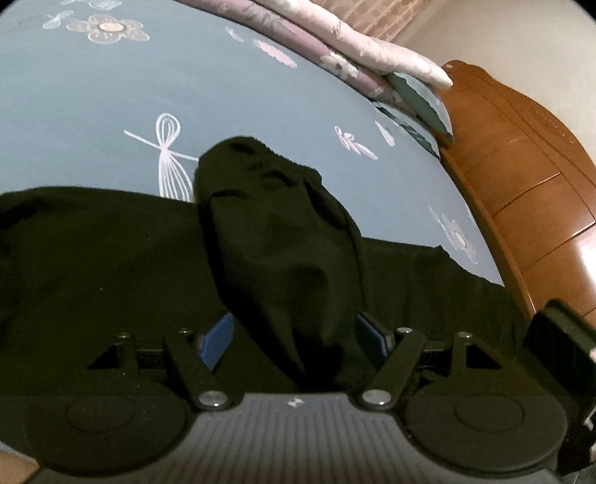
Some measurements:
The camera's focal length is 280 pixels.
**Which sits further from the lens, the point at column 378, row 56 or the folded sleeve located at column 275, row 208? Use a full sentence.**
Comparing how far the folded sleeve located at column 275, row 208 and the point at column 378, row 56 are from the camera, the farther is the point at column 378, row 56.

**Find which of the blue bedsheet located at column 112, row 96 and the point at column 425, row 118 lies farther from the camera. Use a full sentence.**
Of the blue bedsheet located at column 112, row 96 and the point at column 425, row 118, the camera is farther from the point at column 425, row 118.

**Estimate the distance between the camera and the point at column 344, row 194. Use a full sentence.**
The photo places the point at column 344, row 194 at a depth of 37.9 cm.

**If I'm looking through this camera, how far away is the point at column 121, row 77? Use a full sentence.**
The z-distance from the camera to the point at column 121, row 77 is 24.3 cm.

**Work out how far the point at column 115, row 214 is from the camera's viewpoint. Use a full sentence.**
By my estimate, the point at column 115, row 214 is 15.4 cm from the camera.

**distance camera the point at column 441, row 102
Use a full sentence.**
The estimated depth of the point at column 441, row 102 from the camera is 100.2 cm.

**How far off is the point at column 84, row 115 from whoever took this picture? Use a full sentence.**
The depth at the point at column 84, row 115 is 18.7 cm.

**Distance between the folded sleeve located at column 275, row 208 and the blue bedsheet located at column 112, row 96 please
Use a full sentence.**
The actual distance between the folded sleeve located at column 275, row 208 and the blue bedsheet located at column 112, row 96 is close to 23.0 cm.

